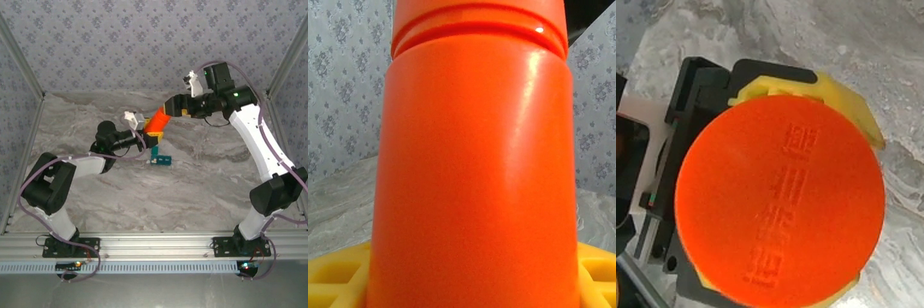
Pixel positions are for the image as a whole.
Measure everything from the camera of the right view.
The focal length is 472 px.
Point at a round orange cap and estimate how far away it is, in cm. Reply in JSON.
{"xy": [778, 203], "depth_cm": 10.8}
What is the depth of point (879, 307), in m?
0.40
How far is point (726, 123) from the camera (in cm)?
11.3
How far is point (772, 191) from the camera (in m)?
0.11
